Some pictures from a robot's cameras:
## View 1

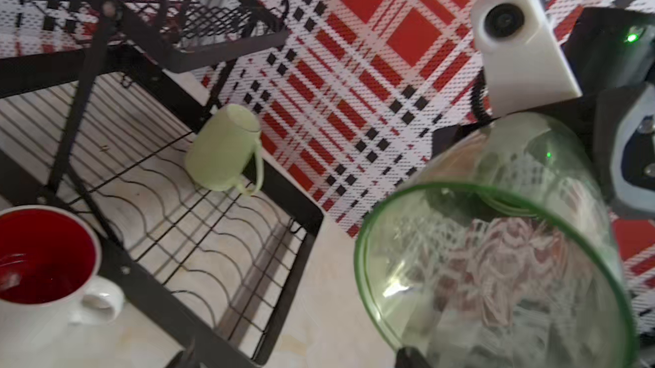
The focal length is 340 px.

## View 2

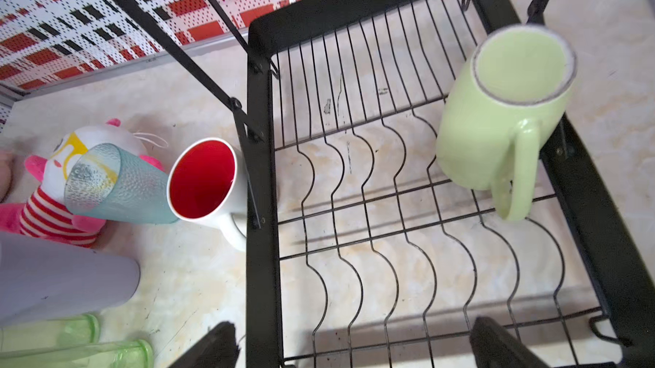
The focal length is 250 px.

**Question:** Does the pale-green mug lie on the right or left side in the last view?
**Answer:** Right.

